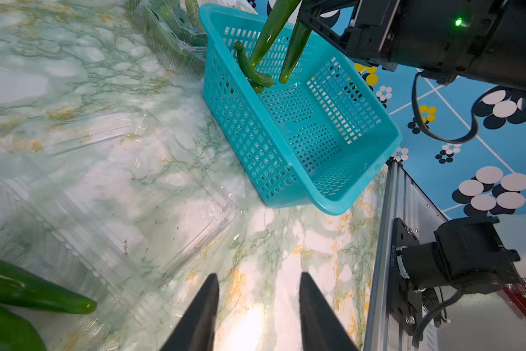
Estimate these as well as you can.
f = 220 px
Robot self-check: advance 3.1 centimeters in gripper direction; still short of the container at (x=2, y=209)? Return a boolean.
True
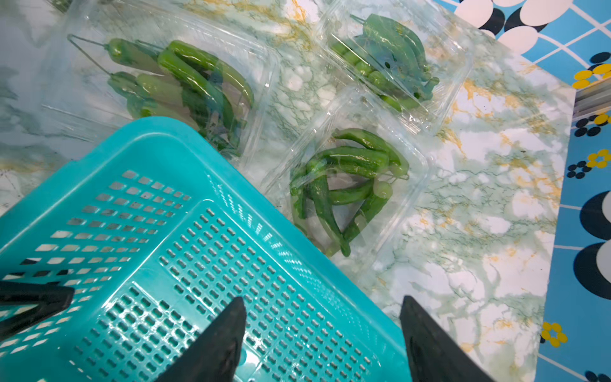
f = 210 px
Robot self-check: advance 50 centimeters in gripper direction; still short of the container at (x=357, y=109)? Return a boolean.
False
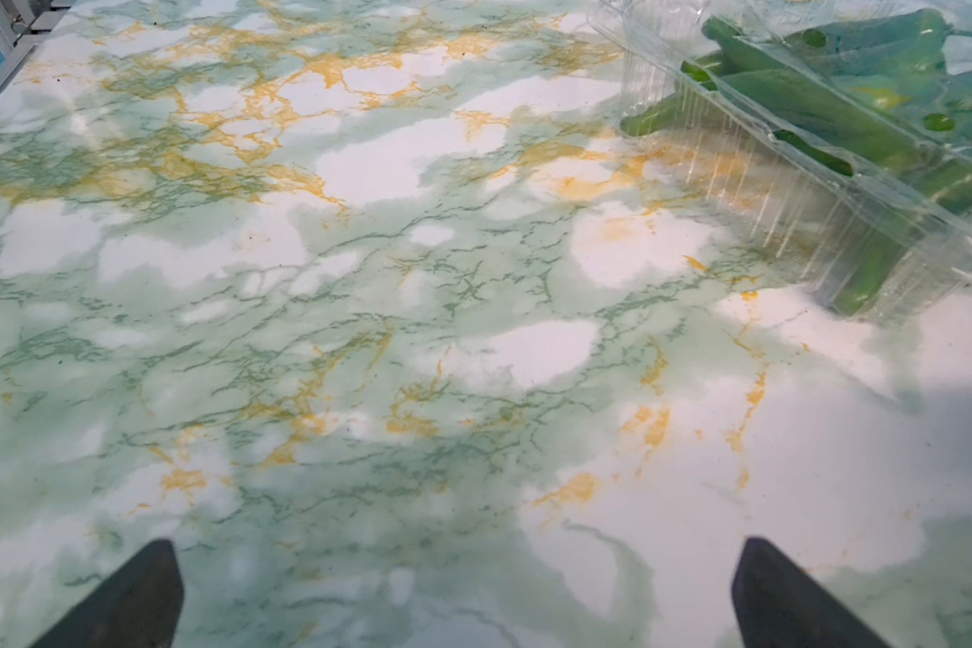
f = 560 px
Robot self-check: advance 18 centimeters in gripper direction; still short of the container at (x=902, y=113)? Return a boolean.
False
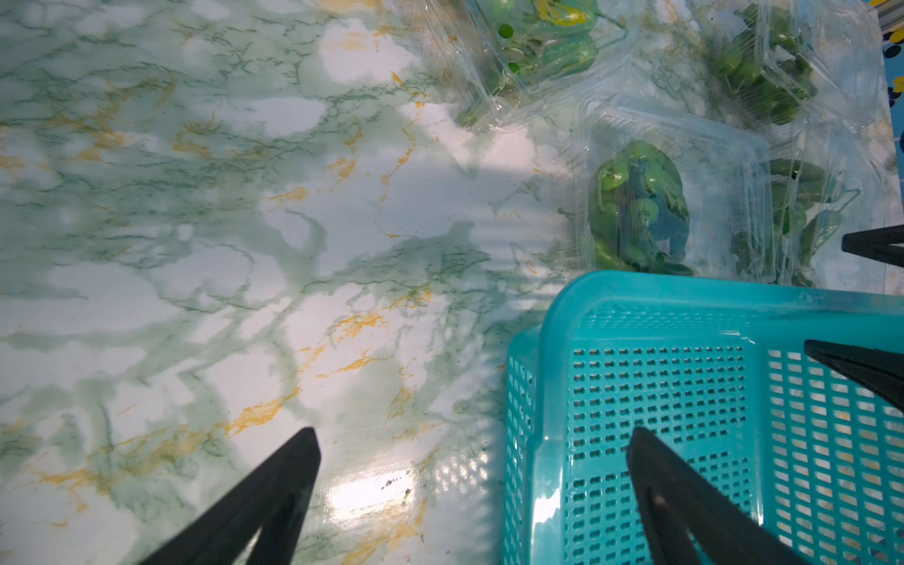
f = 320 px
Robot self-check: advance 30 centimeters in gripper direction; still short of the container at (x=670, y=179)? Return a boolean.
False
